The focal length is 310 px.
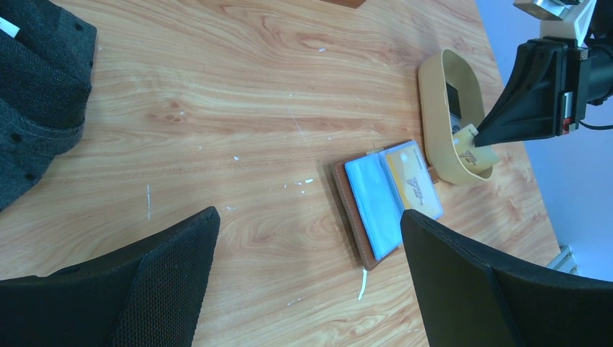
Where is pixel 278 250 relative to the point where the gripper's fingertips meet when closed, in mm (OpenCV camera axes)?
(-26, 40, 97)

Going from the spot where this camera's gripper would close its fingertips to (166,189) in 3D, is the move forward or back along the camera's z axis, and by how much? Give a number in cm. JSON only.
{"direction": "forward", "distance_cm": 5.9}

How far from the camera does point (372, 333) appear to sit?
0.28m

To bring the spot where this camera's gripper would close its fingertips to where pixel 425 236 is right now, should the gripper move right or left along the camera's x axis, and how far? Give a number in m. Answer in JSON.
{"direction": "right", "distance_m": 0.044}

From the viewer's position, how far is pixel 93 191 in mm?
183

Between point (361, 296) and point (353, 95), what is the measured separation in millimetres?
211

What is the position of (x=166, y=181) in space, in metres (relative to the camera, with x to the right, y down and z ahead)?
(-0.098, 0.003, 0.209)

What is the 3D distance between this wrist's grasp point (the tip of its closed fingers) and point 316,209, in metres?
0.13

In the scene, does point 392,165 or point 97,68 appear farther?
point 392,165

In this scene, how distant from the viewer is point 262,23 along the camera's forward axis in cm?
29.6

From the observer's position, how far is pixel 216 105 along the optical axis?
0.24m

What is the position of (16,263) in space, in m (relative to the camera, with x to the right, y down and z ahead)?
(-0.149, 0.044, 0.156)

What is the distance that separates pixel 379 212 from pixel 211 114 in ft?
0.58

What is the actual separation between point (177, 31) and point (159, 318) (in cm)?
22.4

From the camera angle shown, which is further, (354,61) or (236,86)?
(354,61)

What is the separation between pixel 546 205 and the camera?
68.1 centimetres

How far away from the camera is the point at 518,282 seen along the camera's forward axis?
0.07m

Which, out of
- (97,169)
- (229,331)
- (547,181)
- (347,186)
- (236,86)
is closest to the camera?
(97,169)

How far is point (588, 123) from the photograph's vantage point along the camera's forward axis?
604mm

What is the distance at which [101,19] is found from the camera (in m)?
0.21

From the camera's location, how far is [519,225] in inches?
20.74

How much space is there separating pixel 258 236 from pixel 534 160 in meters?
0.70

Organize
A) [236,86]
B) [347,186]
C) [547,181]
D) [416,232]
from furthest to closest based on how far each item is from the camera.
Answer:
[547,181] > [347,186] > [236,86] > [416,232]

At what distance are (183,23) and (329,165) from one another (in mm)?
172

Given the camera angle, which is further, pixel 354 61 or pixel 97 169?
pixel 354 61

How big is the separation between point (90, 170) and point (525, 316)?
21.6cm

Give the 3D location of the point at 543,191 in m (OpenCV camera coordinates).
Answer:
(0.510, 0.032, 0.680)
